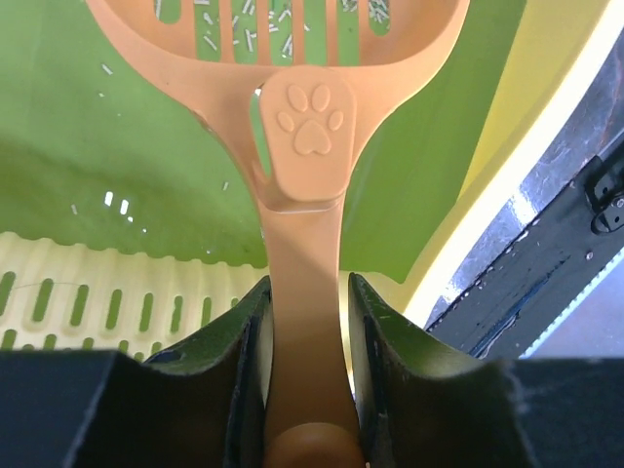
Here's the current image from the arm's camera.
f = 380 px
Compare the ledge near (97, 292) with pixel (526, 339): which one is closer to the camera? The closer one is the ledge near (97, 292).
which is nearer, the handle near (304, 244) or pixel (221, 216) The handle near (304, 244) sits closer.
Estimate depth: pixel (369, 43). I'd estimate 0.119 m.
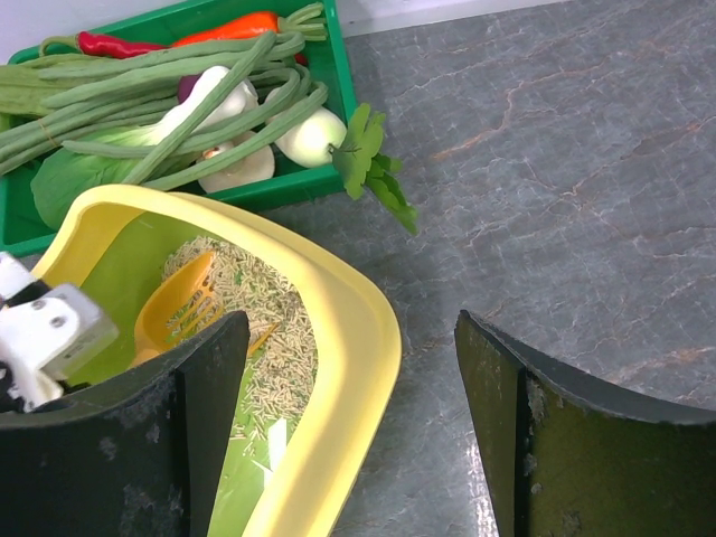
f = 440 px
Compare the table near (559, 168) with pixel (473, 514): which one is closer to the camera? The closer one is pixel (473, 514).
which is nearer, pixel (708, 271) or pixel (304, 474) Pixel (304, 474) sits closer.
Estimate depth: pixel (380, 356). I'd estimate 0.297 m.
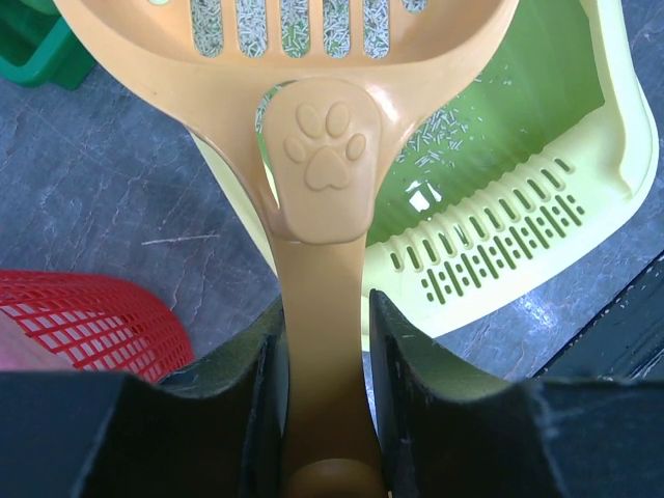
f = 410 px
Compare the scoop near (322, 156) with the litter box near (519, 176): which one is closer to the camera? The closer one is the scoop.
which is nearer, pixel (500, 104) or pixel (81, 314) Pixel (81, 314) sits closer.
Estimate depth: pixel (205, 108). I'd estimate 0.084 m.
